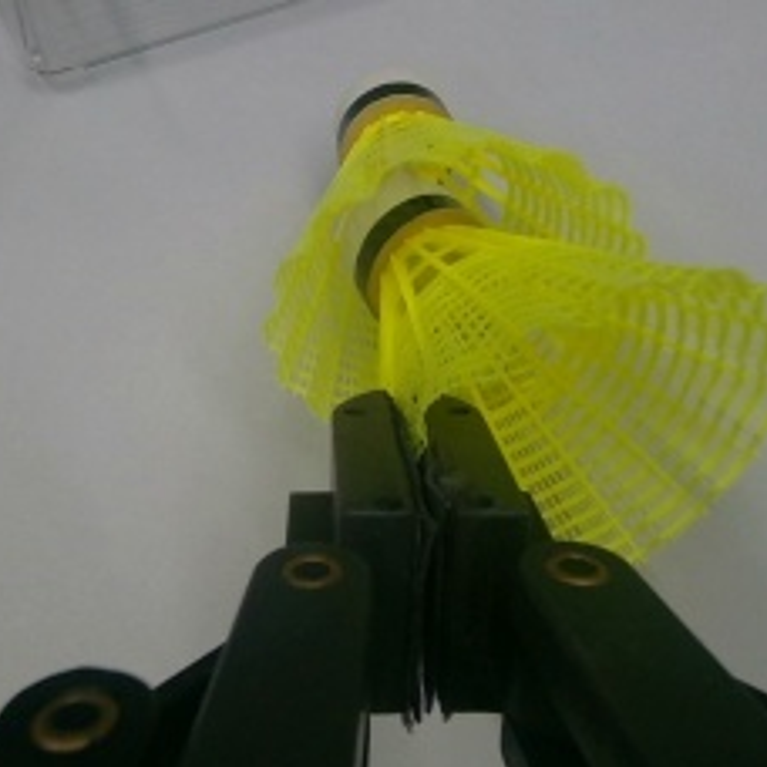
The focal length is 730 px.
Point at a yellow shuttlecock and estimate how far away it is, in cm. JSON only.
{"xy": [472, 287], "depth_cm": 10.6}
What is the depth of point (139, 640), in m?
0.139
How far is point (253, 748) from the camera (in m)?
0.049
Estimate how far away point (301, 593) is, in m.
0.066
